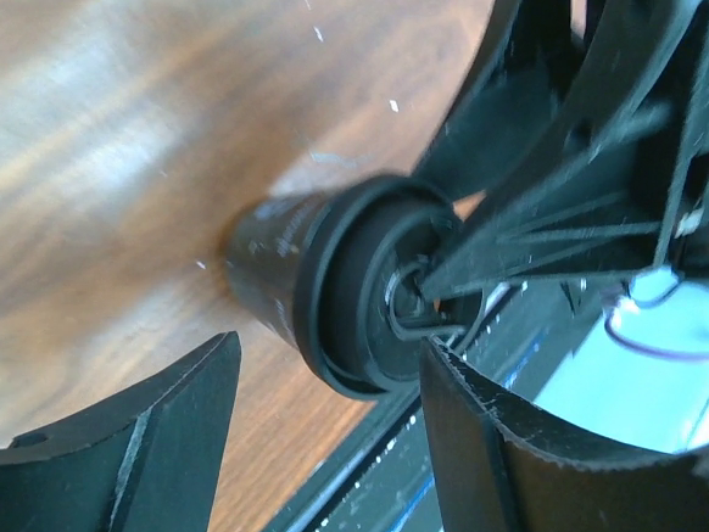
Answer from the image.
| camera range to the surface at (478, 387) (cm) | 9.7 |
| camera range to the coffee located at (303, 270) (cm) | 15.8 |
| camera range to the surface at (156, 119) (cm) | 20.9 |
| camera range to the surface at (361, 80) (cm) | 27.4 |
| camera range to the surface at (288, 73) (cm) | 24.4 |
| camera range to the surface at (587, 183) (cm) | 14.6 |
